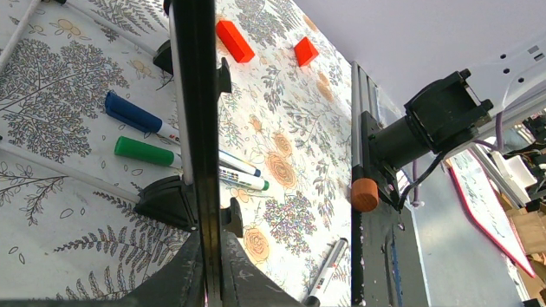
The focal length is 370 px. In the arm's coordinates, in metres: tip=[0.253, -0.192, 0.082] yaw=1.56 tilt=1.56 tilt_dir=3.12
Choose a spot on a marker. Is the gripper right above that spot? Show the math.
Marker: pixel (232, 176)
Spot straight below the gripper: (126, 300)
Gap right in the image ≈ 0.069 m
Gap up in the image ≈ 0.119 m
Image right, in the arm's axes = (cos(yaw), sin(yaw)) = (cos(1.56), sin(1.56)) = (0.011, 1.000)
Image up, in the arm's axes = (-sin(yaw), cos(yaw)) = (-1.000, 0.011)
Move = gap right × image right + gap up × image up = 0.069 × (0.011, 1.000) + 0.119 × (-1.000, 0.011) = (-0.118, 0.070) m
Target = tip + move = (0.253, -0.192) + (-0.118, 0.070) = (0.135, -0.122) m
Length of the move = √((-0.118)² + 0.070²) = 0.137 m
Lined up (within 0.02 m)? 0.137 ≥ 0.02, so no
